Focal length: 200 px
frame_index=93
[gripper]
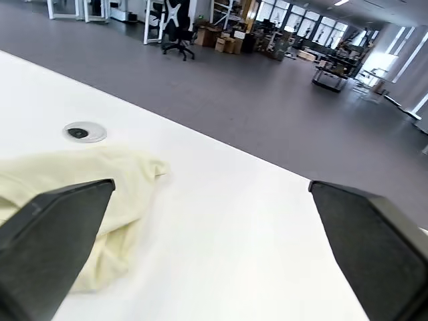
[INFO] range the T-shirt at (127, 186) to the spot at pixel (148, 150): 85 mm.
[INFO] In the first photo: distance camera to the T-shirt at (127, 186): 265 mm.
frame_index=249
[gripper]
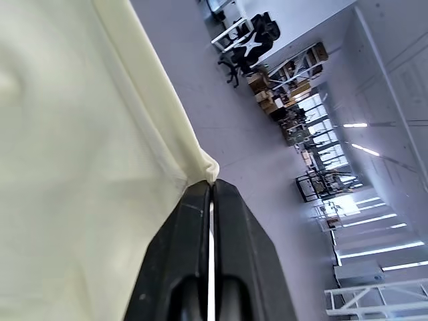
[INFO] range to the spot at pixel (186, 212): 68 mm.
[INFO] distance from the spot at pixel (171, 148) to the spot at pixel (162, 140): 6 mm.
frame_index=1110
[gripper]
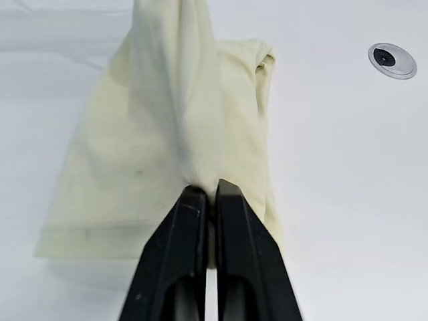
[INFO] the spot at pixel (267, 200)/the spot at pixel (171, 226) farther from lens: The spot at pixel (267, 200).
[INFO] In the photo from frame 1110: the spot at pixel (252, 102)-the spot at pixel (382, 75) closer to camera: The spot at pixel (252, 102).
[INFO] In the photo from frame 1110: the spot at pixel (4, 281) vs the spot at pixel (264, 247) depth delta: 87 mm.
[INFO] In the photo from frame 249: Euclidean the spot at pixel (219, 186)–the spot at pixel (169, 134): 34 mm.
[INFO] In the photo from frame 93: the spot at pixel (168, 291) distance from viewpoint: 192 mm.
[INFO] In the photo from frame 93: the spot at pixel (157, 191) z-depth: 276 mm.
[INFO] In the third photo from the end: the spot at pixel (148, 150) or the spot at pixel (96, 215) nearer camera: The spot at pixel (96, 215).
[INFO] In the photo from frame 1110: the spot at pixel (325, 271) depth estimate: 157 mm.
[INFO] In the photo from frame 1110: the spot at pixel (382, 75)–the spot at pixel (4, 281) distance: 412 mm.
